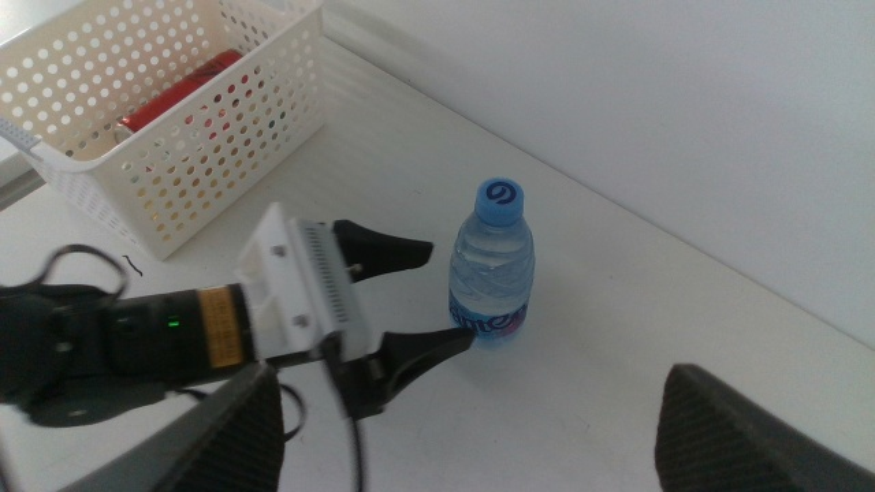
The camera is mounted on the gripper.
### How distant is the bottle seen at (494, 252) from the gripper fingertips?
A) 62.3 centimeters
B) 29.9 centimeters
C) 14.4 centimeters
B

